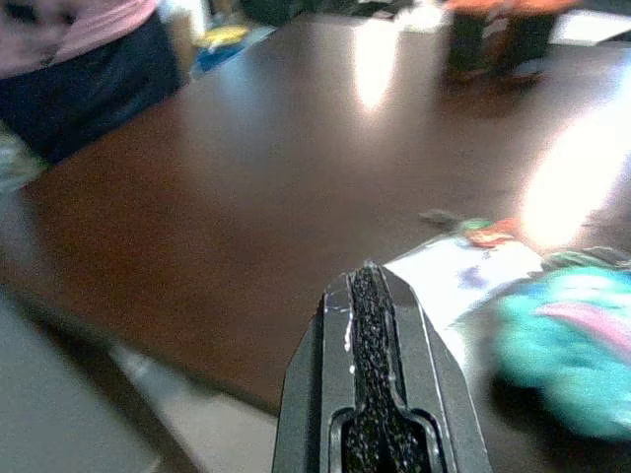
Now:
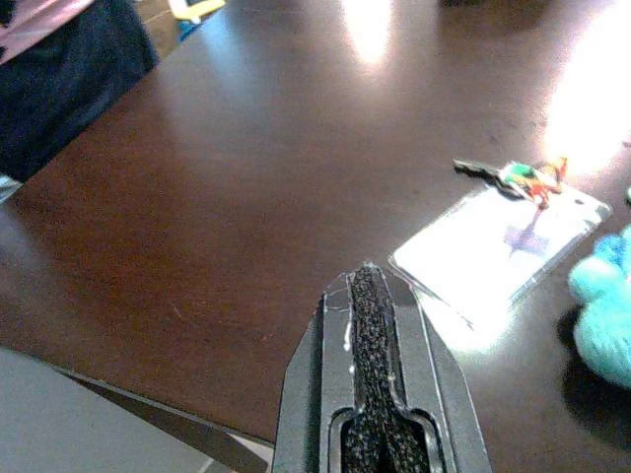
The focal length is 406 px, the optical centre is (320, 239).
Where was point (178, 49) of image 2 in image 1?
[201, 80]
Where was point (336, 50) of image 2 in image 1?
[340, 104]
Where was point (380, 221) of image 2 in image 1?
[353, 251]
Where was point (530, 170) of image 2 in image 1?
[487, 229]
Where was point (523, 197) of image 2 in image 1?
[474, 246]
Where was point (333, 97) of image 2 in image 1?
[331, 142]
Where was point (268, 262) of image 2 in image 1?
[250, 271]
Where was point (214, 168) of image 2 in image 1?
[216, 185]
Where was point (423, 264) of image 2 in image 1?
hidden
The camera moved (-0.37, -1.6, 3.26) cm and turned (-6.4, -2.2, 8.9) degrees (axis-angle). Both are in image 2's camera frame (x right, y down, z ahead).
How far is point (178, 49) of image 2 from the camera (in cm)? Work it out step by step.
In image 1: (201, 80)
Lens distortion: small
Corrected for the turn = (201, 80) rotated by (6.4, 2.2, -8.9) degrees = (185, 48)
Parallax in x = 185 − 178 = 7 px, too small to triangulate
Estimated depth ≈ 50.2 cm
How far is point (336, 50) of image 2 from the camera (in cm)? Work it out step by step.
In image 1: (340, 104)
Lens distortion: small
Corrected for the turn = (340, 104) rotated by (6.4, 2.2, -8.9) degrees = (331, 49)
Parallax in x = 331 − 336 = -5 px, too small to triangulate
Estimated depth ≈ 40.8 cm
